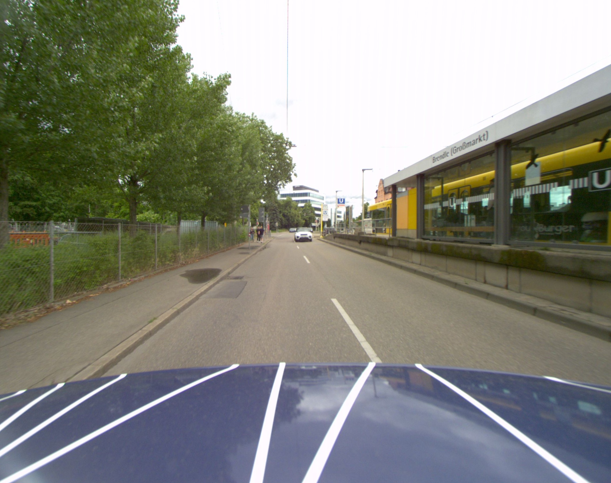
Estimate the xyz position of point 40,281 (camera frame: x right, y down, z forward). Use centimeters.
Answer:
(-543, 82, 499)

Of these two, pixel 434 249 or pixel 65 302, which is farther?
pixel 434 249

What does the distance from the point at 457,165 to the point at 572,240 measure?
126 inches

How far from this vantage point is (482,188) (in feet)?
33.6

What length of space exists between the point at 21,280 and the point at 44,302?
1.74ft

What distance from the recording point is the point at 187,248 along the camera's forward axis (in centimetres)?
1162

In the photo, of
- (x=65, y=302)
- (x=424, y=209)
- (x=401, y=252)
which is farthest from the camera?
(x=401, y=252)

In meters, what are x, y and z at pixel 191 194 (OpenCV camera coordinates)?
(-5.27, -2.15, 11.64)

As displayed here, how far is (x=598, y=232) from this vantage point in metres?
6.63

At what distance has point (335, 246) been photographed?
22239 mm

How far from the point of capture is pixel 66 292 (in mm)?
5533

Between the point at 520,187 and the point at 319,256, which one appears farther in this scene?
the point at 319,256

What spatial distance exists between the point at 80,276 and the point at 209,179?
852 cm

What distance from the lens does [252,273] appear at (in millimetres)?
9943

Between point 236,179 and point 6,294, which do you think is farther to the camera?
point 236,179

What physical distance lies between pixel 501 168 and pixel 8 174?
10777mm

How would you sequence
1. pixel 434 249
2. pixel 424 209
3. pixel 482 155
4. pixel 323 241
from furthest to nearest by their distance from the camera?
pixel 323 241 → pixel 424 209 → pixel 434 249 → pixel 482 155

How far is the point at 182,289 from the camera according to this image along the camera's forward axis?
7.02 m

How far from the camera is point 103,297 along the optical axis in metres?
5.84

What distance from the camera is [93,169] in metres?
5.45

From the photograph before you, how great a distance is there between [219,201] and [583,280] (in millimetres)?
15392

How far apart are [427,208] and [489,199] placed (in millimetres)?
2412

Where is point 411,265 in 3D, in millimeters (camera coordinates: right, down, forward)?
(3814, 866, 10199)
